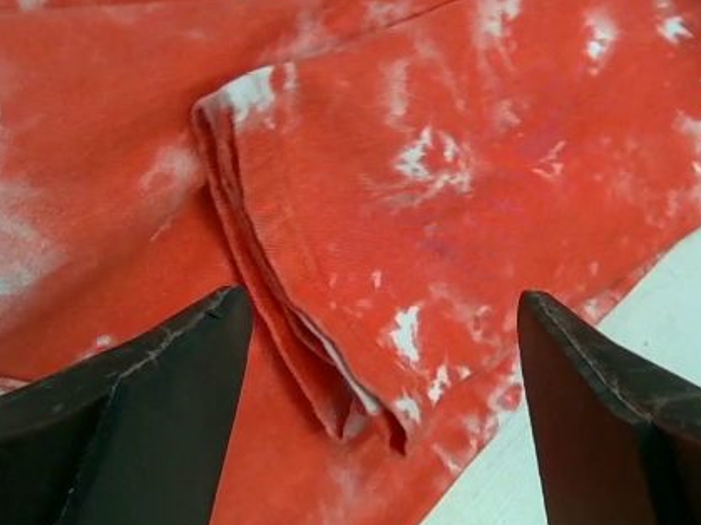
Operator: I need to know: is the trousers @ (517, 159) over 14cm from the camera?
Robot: yes
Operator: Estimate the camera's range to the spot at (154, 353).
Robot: 10.5cm
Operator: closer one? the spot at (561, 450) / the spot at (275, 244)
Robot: the spot at (561, 450)
